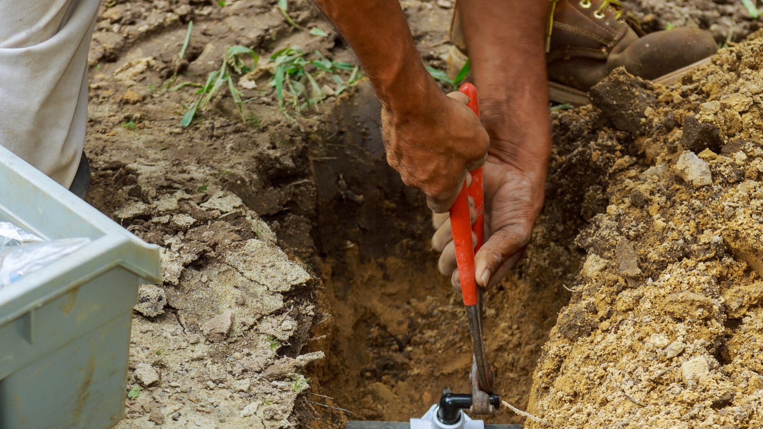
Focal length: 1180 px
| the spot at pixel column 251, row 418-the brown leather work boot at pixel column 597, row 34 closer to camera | spot at pixel column 251, row 418 |
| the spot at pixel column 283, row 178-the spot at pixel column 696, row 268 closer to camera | spot at pixel column 696, row 268 |
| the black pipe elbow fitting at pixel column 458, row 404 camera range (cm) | 93.0 |
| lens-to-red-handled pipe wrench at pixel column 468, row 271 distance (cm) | 90.3 |
